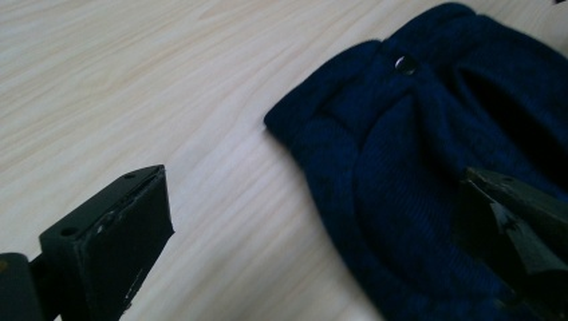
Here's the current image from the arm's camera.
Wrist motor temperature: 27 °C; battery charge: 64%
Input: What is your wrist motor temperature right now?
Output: 27 °C
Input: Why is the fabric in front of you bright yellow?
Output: The fabric isn't bright yellow; it is dark blue.
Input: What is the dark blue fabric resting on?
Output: The dark blue fabric is resting on a pale surface with a wood grain.
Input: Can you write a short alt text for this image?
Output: A dark blue piece of fabric with a shiny round fastener lies on a light wood-grain surface, with black gripper fingers at the edges.
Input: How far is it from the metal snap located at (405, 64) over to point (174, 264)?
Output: About 16.6 centimeters, straight-line.
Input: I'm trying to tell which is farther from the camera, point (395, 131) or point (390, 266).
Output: Point (395, 131) lies farther out.
